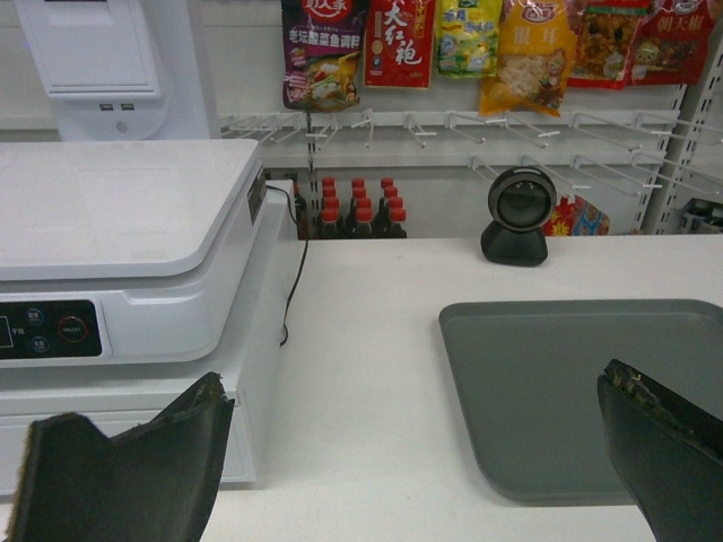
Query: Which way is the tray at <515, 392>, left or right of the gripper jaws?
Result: right
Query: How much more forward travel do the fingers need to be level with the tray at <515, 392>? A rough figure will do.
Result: 24 cm
